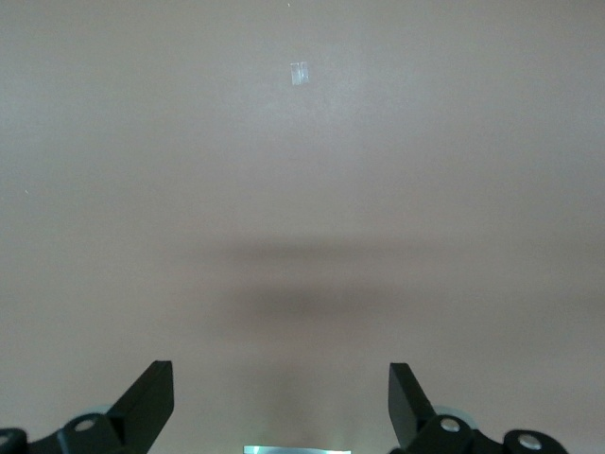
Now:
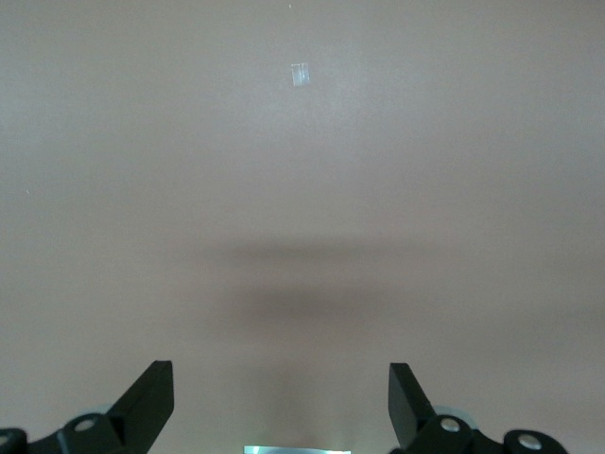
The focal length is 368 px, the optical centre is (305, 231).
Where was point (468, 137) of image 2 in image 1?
[468, 136]
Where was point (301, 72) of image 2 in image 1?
[300, 71]
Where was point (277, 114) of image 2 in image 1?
[276, 114]
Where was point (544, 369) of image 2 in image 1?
[545, 368]
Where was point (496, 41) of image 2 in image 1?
[496, 39]
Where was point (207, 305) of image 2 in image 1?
[206, 305]
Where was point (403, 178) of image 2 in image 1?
[402, 177]
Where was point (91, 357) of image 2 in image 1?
[90, 357]
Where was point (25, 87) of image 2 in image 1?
[23, 87]
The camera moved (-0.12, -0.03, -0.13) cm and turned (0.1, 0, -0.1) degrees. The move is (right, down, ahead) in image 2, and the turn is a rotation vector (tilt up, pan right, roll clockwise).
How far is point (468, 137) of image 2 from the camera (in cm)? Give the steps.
In image 1: (468, 136)
Lens distortion: small
Corrected for the turn = (468, 136) rotated by (-0.1, 0, 0.1) degrees = (468, 137)
Disparity in x = 468 - 468 = 0 px, too small to triangulate
Depth by eye ~ 54.4 cm
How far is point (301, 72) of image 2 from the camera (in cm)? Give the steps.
In image 1: (300, 71)
Lens distortion: small
Corrected for the turn = (300, 71) rotated by (-0.1, 0, 0.1) degrees = (300, 72)
Disparity in x = 300 - 301 = -1 px, too small to triangulate
Depth by eye ~ 53.6 cm
